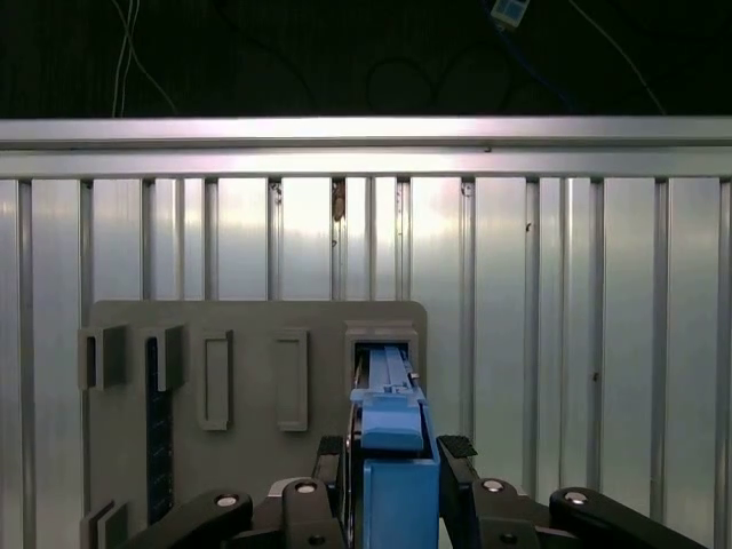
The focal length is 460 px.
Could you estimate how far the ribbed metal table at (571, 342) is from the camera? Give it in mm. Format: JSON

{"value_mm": 282}

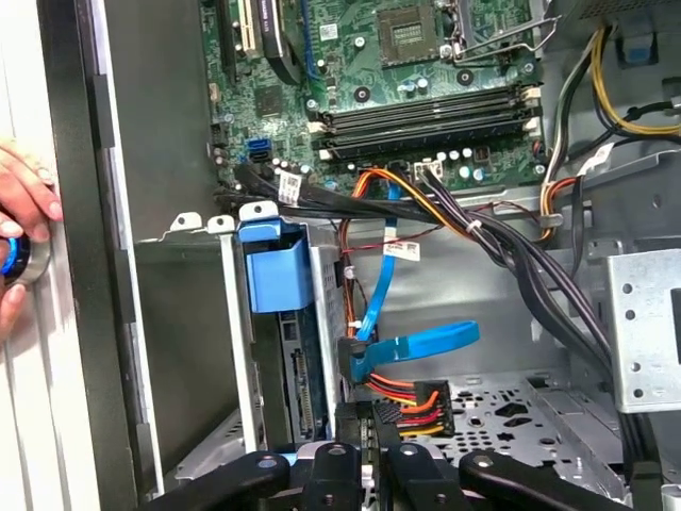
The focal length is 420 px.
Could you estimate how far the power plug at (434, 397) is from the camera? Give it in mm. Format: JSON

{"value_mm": 188}

